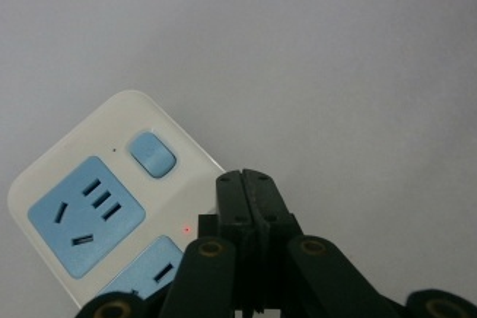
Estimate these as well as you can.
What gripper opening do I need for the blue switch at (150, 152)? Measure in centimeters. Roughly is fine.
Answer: 1
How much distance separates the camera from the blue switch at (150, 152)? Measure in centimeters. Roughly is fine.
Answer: 12
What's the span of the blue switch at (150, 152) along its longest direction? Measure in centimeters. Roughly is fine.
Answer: 2
